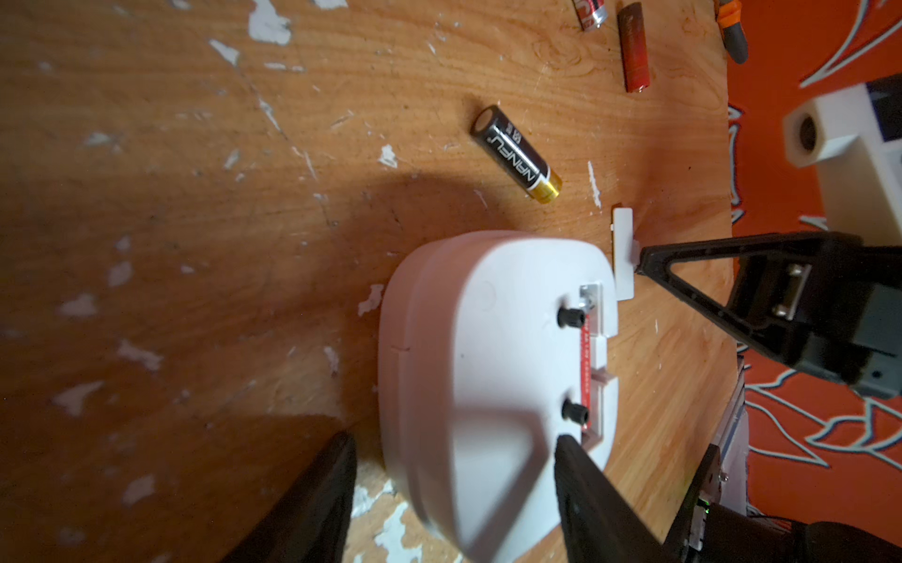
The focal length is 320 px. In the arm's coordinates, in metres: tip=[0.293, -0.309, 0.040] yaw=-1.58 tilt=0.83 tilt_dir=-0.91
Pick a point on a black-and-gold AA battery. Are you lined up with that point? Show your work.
Black-and-gold AA battery: at (493, 130)
Going straight down, the gripper lands at: (456, 450)
Error right in the picture ≈ 0.026 m
Error up in the picture ≈ 0.101 m
Picture right, in the arm's axes = (cos(yaw), sin(yaw)) = (cos(-1.58), sin(-1.58)) = (-0.009, -1.000)
Picture up, in the arm's axes = (-sin(yaw), cos(yaw)) = (1.000, -0.009)
Move = error right × picture right + error up × picture up = 0.026 × (-0.009, -1.000) + 0.101 × (1.000, -0.009) = (0.101, -0.027) m
Goal = tip + move = (0.293, -0.309) + (0.101, -0.027) = (0.394, -0.336) m
Distance to move = √(0.101² + (-0.027)²) = 0.105 m
Lined up (within 0.02 m)? 0.105 ≥ 0.02, so no
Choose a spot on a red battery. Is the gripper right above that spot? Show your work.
Red battery: at (634, 51)
Going straight down, the gripper lands at: (456, 450)
Error right in the picture ≈ 0.161 m
Error up in the picture ≈ 0.187 m
Picture right, in the arm's axes = (cos(yaw), sin(yaw)) = (cos(-1.58), sin(-1.58)) = (-0.009, -1.000)
Picture up, in the arm's axes = (-sin(yaw), cos(yaw)) = (1.000, -0.009)
Move = error right × picture right + error up × picture up = 0.161 × (-0.009, -1.000) + 0.187 × (1.000, -0.009) = (0.186, -0.163) m
Goal = tip + move = (0.293, -0.309) + (0.186, -0.163) = (0.479, -0.472) m
Distance to move = √(0.186² + (-0.163)²) = 0.247 m
Lined up (within 0.02 m)? 0.247 ≥ 0.02, so no
